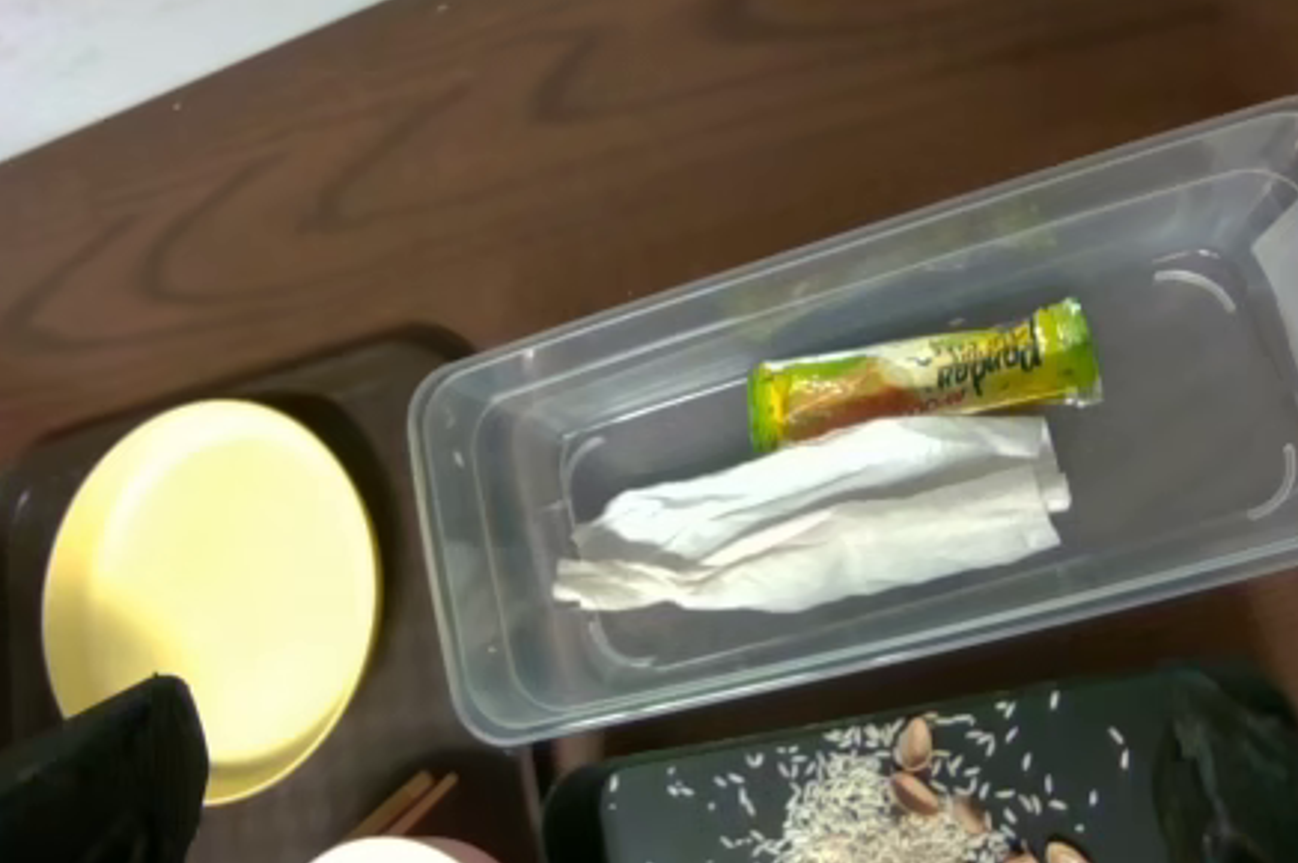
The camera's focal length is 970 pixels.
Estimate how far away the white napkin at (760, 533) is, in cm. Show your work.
Physical size ≈ 19.6 cm
Opposite edges: (557, 580), (1056, 465)
Size in the image = √((1056 − 557)² + (580 − 465)²) = 512 px
Distance = focal length × physical size / size in the image = 970 × 19.6 / 512 = 37.1 cm
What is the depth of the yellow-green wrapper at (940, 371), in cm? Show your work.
Physical size ≈ 12.8 cm
Opposite edges: (752, 399), (1091, 349)
Size in the image = √((1091 − 752)² + (399 − 349)²) = 343 px
Distance = focal length × physical size / size in the image = 970 × 12.8 / 343 = 36.2 cm
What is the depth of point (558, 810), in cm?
40.0
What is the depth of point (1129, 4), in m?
0.40
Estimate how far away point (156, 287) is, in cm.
51.5
